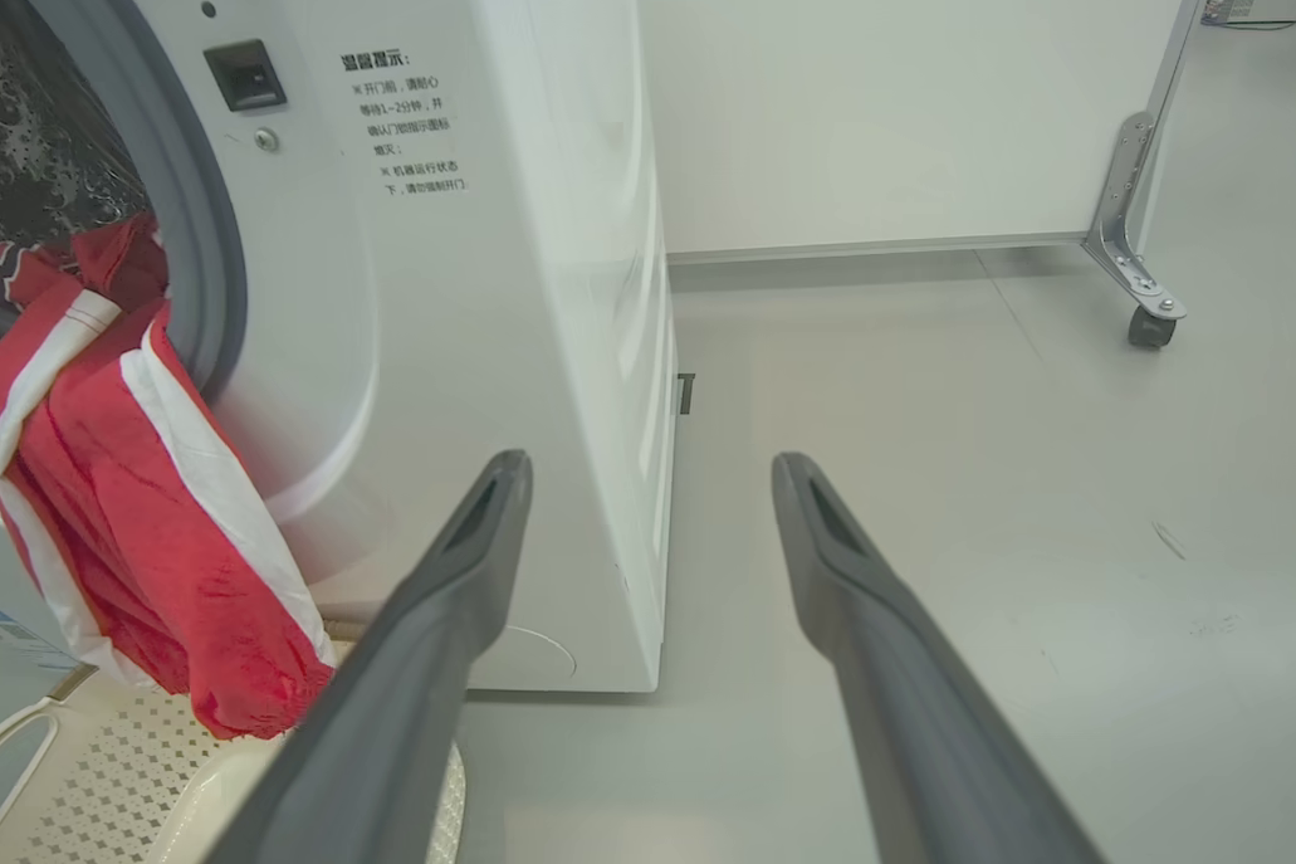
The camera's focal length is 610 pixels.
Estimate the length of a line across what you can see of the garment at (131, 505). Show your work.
True size ≈ 30.1 cm
Opposite edges: (23, 247), (228, 735)
Apparent size = √((228 − 23)² + (735 − 247)²) = 529 px
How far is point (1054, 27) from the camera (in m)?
0.652
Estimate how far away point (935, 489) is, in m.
0.612
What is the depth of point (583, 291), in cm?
28.0
